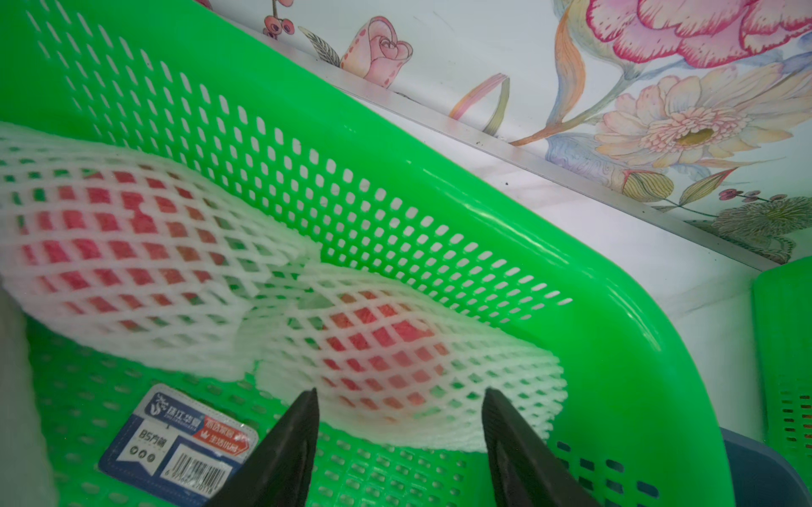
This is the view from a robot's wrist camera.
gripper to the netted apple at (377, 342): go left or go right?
left
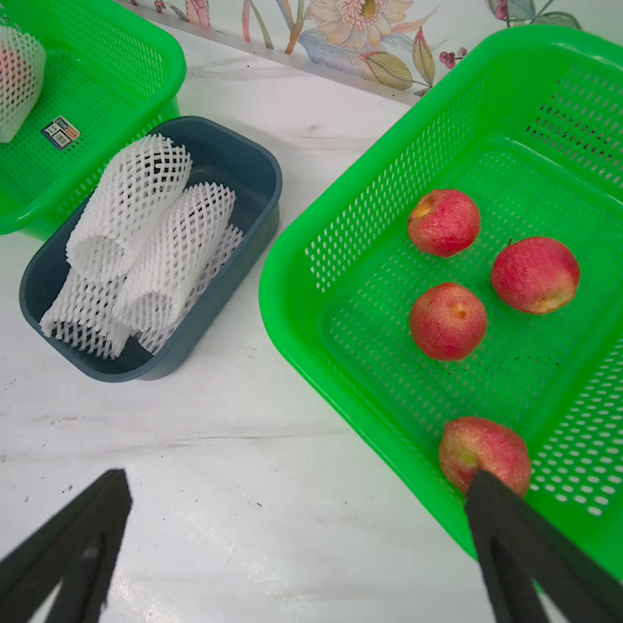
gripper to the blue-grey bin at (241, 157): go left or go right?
left
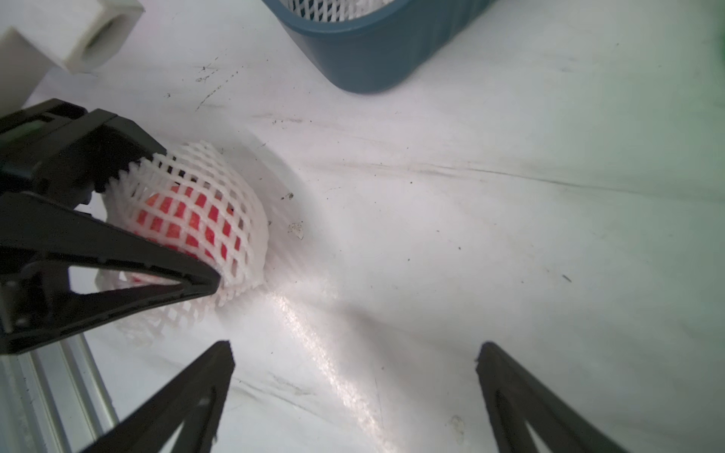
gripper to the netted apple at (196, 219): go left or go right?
left
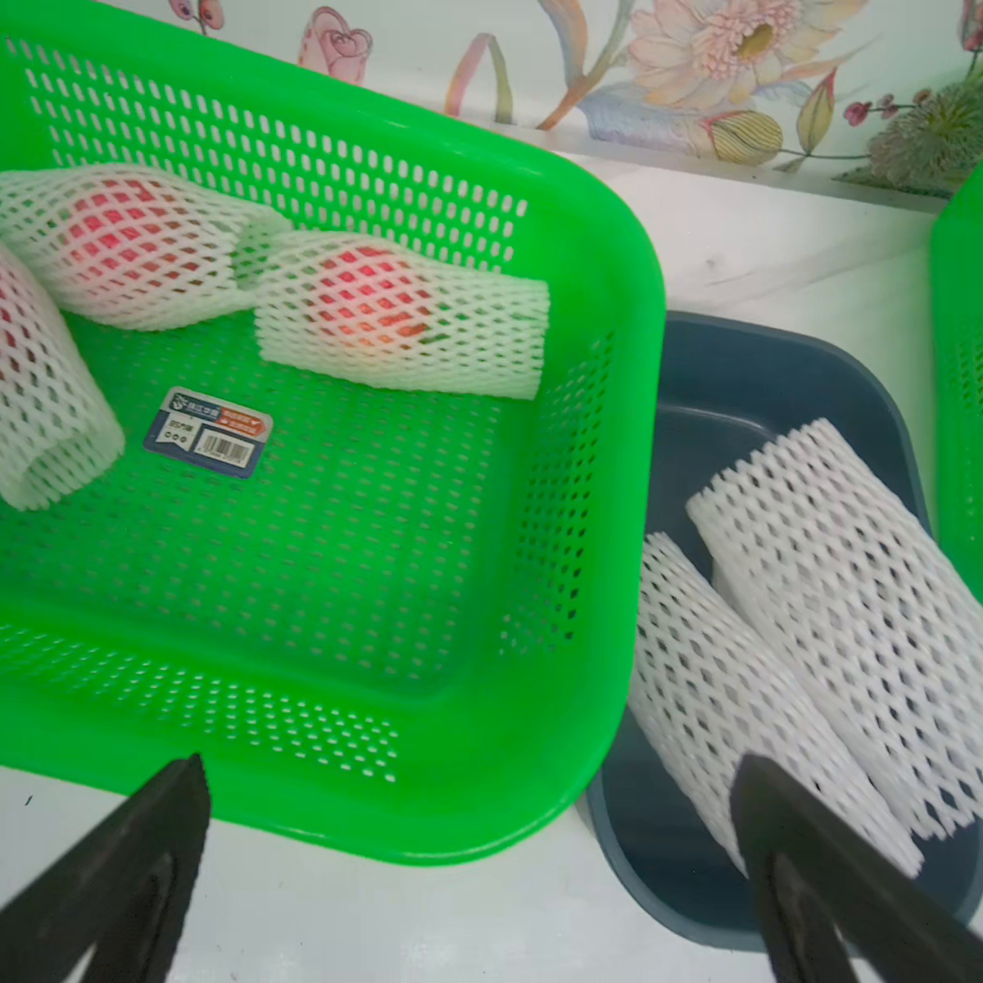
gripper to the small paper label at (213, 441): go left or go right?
left
